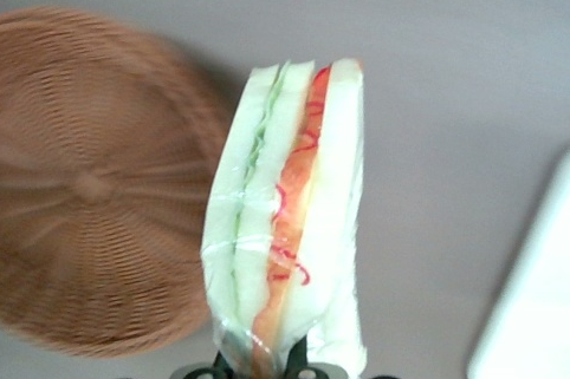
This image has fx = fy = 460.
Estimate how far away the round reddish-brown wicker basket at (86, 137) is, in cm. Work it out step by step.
Real size ≈ 28.6 cm
Opposite edges: (88, 13), (88, 354)
Size in pixels = 354 - 13 = 341 px
Distance = focal length * real size / size in pixels = 460 * 28.6 / 341 = 38.6 cm
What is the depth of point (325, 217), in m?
0.143
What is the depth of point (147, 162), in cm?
40.0
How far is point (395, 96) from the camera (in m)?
0.384
